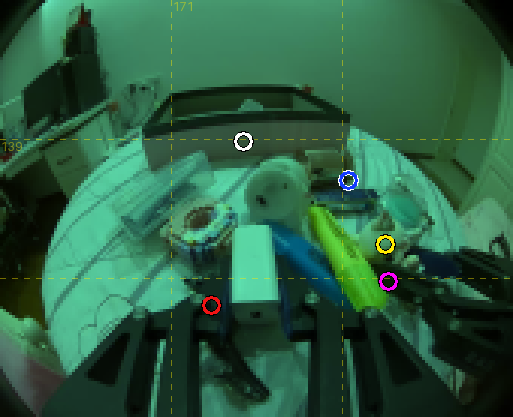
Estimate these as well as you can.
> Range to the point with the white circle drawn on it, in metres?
Approximately 0.230 m.
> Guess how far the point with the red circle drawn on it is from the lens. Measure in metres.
Approximately 0.076 m.
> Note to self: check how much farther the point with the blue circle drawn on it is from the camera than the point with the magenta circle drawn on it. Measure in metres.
Approximately 0.087 m.
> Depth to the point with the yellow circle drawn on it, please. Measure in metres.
Approximately 0.105 m.
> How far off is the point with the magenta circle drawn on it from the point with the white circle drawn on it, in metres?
Approximately 0.208 m.
